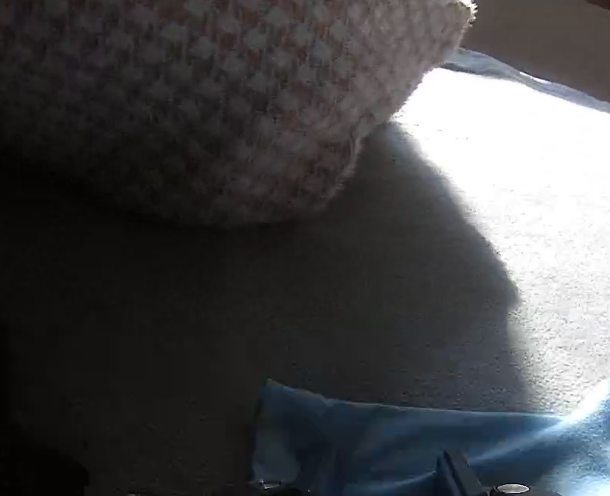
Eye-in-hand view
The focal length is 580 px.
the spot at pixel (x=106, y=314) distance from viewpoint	7.8 inches
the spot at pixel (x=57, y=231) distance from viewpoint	9.2 inches
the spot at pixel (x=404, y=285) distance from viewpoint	10.1 inches
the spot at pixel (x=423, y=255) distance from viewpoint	11.1 inches
